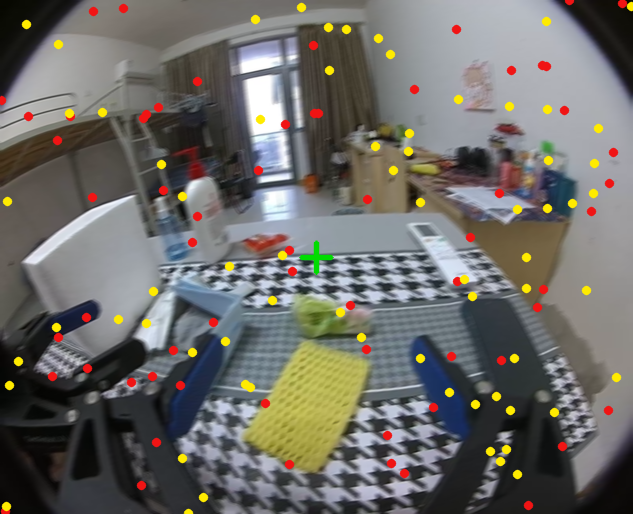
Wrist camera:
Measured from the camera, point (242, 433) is 0.16 meters away.
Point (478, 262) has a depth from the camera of 0.32 meters.
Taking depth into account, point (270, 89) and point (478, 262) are 3.99 meters apart.
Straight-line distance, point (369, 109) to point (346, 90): 0.45 meters.
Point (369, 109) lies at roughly 2.95 meters from the camera.
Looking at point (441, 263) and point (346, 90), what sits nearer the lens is point (441, 263).
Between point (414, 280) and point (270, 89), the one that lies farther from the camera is point (270, 89).
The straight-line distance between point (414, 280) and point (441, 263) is 0.05 meters.
